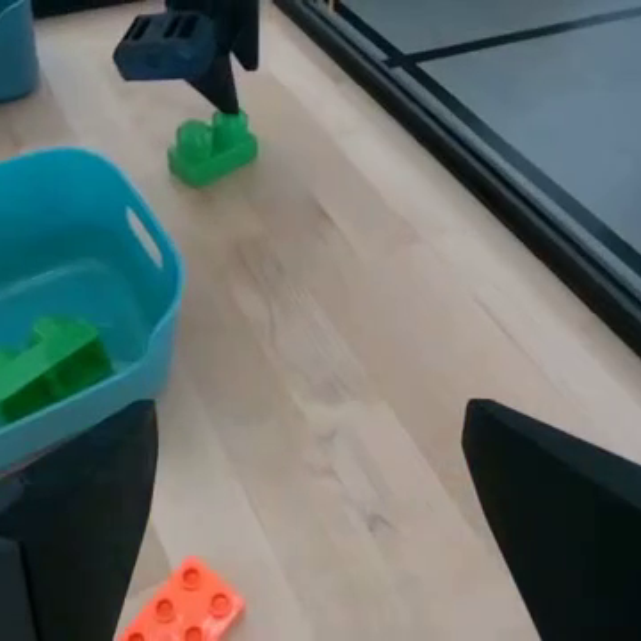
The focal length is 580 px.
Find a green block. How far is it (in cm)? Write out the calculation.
Location: (210, 152)
Edge pixels: (169, 164), (248, 131)
Size in the image = √((248 - 169)² + (164 - 131)²) = 86 px
Actual size ≈ 6.3 cm
Depth = focal length · actual size / size in the image = 580 · 6.3 / 86 = 42.5 cm
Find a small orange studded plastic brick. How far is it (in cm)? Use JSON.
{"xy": [194, 606], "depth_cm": 23.6}
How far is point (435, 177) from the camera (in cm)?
44.4
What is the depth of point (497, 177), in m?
0.42
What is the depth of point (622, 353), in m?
0.35
